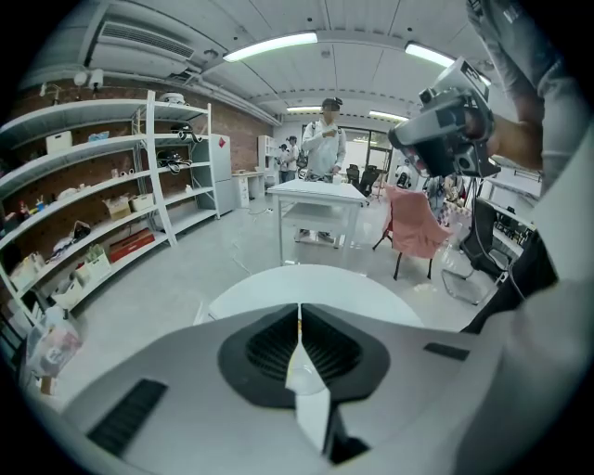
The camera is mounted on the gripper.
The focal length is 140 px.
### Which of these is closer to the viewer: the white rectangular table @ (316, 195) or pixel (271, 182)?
white rectangular table @ (316, 195)

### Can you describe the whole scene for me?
The room has a pale floor, bright ceiling lights and white shelving along the left holding assorted items. A person wearing a dark cap stands behind a white table near the middle, with other people further back and a pink chair to the right. In the foreground are dark gripper jaws, and an arm at the right holds up a grey and black device.

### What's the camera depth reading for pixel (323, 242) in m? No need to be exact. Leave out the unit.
1.8

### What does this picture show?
It is a fisheye view of a workshop-like room with white shelves, tables, chairs and several people, seen from behind a dark two-sided gripper.

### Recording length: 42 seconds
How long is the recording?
The recording is 42 seconds long.

